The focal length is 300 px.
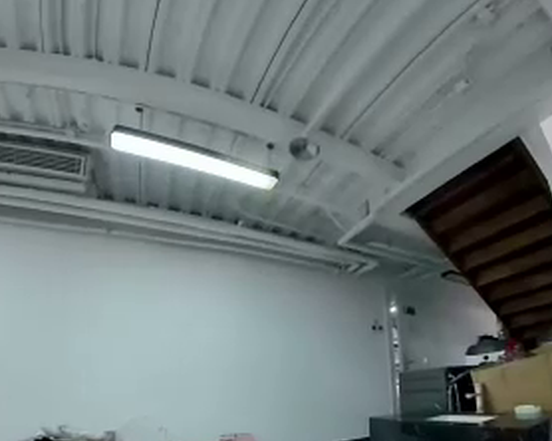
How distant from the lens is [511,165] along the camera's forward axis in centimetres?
194.2

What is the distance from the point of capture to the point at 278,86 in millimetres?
2078

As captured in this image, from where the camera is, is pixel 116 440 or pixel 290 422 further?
pixel 290 422

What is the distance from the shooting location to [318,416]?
2.759 meters

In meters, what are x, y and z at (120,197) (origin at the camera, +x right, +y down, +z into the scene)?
(-1.630, -0.284, 3.227)

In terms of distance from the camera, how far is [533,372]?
3.218ft

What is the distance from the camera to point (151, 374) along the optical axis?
2.550 metres

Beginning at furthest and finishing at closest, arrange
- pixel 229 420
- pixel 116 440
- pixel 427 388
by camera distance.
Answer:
1. pixel 229 420
2. pixel 116 440
3. pixel 427 388

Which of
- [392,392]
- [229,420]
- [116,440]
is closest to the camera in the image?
[116,440]

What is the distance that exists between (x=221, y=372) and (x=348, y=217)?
205.5 cm

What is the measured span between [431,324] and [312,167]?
122.84 inches

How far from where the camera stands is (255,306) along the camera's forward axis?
322.7 centimetres

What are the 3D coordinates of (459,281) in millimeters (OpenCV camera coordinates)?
(2828, 848, 4010)

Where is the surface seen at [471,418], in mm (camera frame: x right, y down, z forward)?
(918, 939, 1022)

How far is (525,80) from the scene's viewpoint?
151.6 cm

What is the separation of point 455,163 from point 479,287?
1.625 metres

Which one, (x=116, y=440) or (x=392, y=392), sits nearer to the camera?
(x=116, y=440)

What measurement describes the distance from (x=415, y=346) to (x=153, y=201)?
379.4cm

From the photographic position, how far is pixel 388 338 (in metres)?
3.578

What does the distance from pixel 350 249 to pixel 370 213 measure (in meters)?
0.763

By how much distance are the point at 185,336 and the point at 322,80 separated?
2.491 metres

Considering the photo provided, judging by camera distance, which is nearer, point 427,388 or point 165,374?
point 427,388

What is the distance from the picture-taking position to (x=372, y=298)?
12.560 ft
